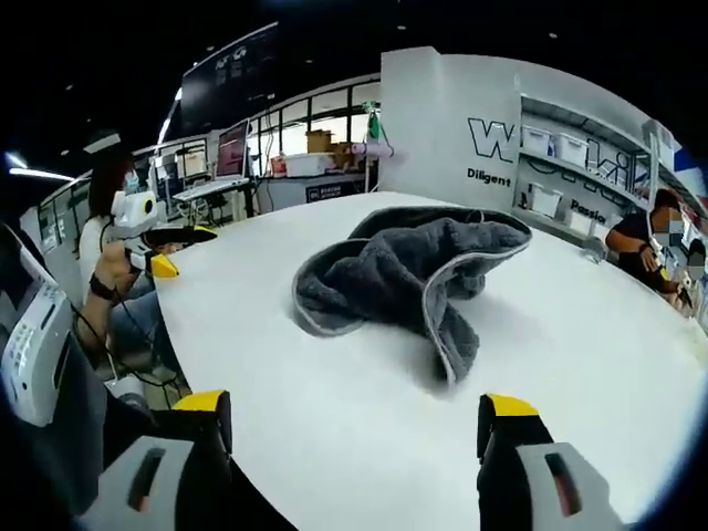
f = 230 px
pixel <304, 309>-to-pixel <370, 183> depth gap - 258.8 centimeters
pixel <375, 198> or pixel <507, 334> nearer camera - Pixel <507, 334>
pixel <507, 334> / pixel <370, 183> distance - 295.9 centimeters
pixel <497, 206> depth value - 235.2 centimeters
depth of pixel <446, 195> - 265.1 centimeters
pixel <445, 475> camera depth - 11.8 centimeters
